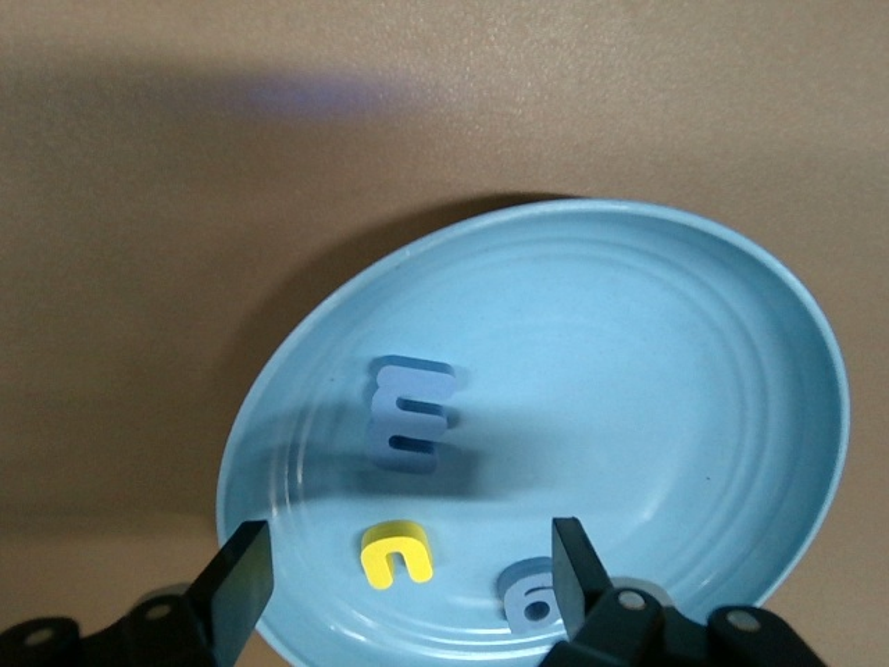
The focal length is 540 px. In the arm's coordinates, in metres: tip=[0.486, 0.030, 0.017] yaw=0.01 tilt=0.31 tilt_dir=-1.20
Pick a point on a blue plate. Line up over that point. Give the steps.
Blue plate: at (723, 349)
Spot straight below the gripper: (408, 489)
Gap right in the image ≈ 0.104 m
Gap up in the image ≈ 0.046 m
Image right, in the arm's axes = (cos(yaw), sin(yaw)) = (cos(0.01), sin(0.01)) = (1.000, 0.010)
Image up, in the arm's axes = (-sin(yaw), cos(yaw)) = (-0.010, 1.000)
Move = gap right · image right + gap up · image up = 0.104 · (1.000, 0.010) + 0.046 · (-0.010, 1.000) = (0.104, 0.047) m
Target = tip + move = (0.486, 0.030) + (0.104, 0.047) = (0.590, 0.077) m
Length of the move = √(0.104² + 0.047²) = 0.114 m
Already lined up (within 0.02 m)? 0.114 ≥ 0.02, so no
